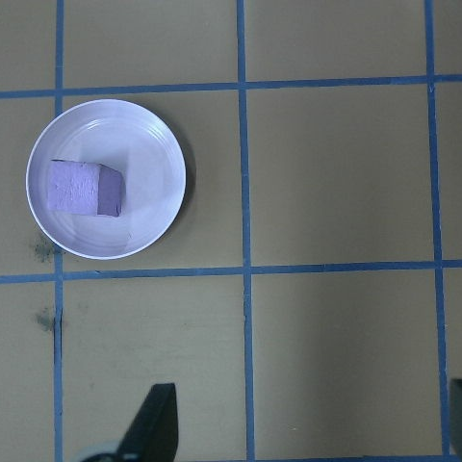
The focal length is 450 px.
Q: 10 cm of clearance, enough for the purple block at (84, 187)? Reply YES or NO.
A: YES
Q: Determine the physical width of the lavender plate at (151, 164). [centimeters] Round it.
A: 20 cm
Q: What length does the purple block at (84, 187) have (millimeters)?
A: 83 mm
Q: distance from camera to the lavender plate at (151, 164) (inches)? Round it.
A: 22 in
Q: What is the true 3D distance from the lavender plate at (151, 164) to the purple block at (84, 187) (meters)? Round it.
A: 0.09 m
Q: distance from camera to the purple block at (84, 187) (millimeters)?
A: 506 mm
